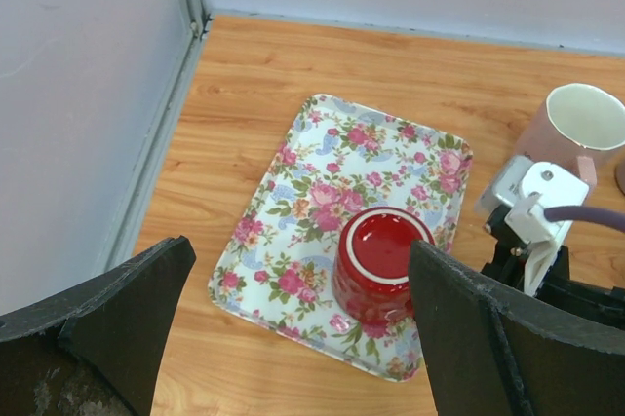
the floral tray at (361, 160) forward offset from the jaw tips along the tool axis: 0.27 meters
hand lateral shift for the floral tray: 0.08 meters right
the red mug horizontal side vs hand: right
